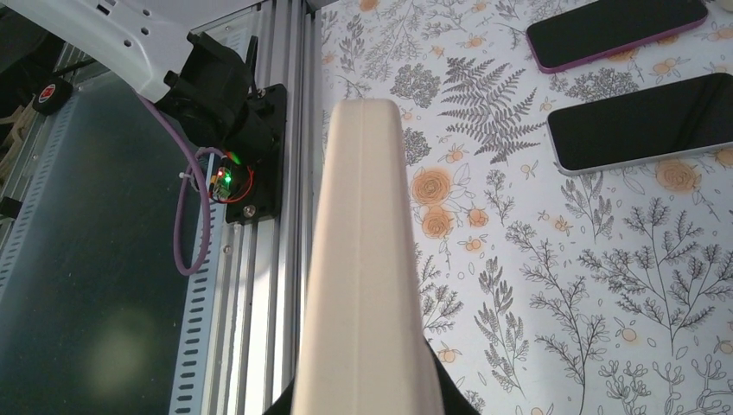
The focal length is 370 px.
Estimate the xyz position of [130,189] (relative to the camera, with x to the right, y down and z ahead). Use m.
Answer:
(-0.346, -0.031, 0.535)

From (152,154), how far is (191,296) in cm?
25.4

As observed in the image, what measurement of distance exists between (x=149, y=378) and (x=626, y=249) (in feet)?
1.563

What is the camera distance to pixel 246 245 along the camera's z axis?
42.4cm

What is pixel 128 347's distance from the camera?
16.57 inches

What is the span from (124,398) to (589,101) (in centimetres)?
56.8

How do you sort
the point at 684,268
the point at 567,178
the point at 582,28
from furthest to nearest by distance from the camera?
the point at 582,28, the point at 567,178, the point at 684,268

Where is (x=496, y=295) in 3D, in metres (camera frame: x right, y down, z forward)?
(0.109, 0.072, 0.314)

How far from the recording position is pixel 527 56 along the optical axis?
0.401 metres

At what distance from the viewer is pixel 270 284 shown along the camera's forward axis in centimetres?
39.4

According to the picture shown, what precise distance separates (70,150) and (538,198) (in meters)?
0.740

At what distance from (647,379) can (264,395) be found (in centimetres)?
31.0

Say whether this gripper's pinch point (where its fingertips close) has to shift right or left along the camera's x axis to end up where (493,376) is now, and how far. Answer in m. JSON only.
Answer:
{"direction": "right", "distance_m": 0.097}

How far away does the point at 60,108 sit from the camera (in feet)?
2.325

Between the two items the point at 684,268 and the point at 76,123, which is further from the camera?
the point at 76,123

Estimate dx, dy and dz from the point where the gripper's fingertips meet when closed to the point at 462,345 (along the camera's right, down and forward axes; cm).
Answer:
(7.6, 7.8, 21.2)

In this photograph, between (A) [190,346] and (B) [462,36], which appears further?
(B) [462,36]

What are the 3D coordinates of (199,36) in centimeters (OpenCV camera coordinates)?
(-15.5, -16.0, 33.9)

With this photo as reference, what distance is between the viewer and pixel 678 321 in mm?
265

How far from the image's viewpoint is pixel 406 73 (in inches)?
17.74

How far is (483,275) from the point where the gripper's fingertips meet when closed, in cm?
25.0

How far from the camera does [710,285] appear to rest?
0.267 metres

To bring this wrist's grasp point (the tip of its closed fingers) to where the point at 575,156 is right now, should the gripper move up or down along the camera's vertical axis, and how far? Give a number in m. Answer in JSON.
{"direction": "up", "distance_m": 0.082}

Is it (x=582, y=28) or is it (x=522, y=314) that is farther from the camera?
(x=582, y=28)

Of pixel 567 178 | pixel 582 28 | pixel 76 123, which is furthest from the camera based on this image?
pixel 76 123

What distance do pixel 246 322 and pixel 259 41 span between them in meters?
0.426

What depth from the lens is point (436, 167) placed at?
384 mm
